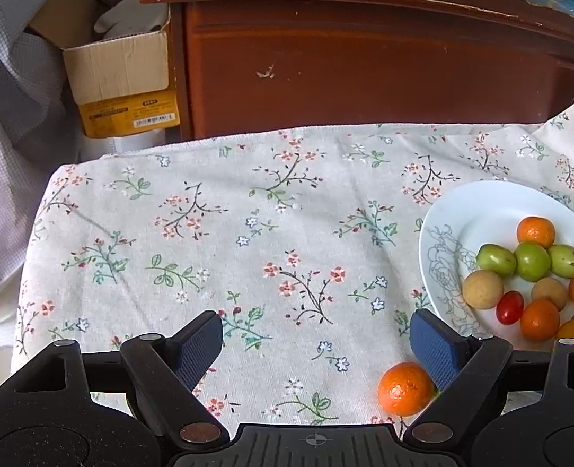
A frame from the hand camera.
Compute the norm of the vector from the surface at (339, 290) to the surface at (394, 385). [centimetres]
8.0 centimetres
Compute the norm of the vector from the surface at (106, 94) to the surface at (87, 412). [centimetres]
42.6 centimetres
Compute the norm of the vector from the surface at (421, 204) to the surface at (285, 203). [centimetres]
11.3 centimetres
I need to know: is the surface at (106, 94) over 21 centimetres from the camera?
Yep
